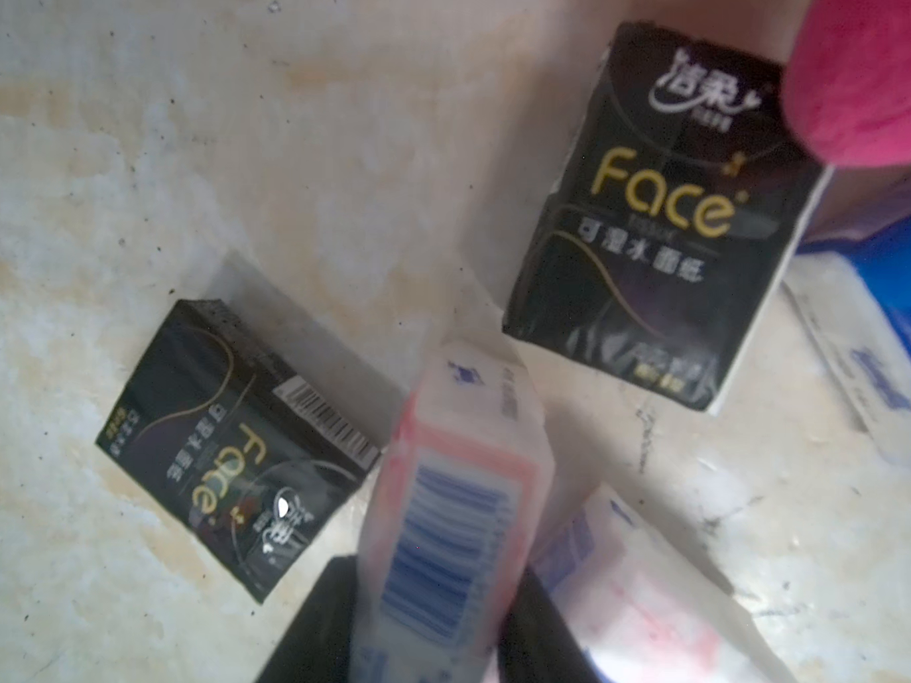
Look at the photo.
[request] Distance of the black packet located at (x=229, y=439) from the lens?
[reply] 109 millimeters.
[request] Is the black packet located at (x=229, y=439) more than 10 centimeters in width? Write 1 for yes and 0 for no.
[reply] 0
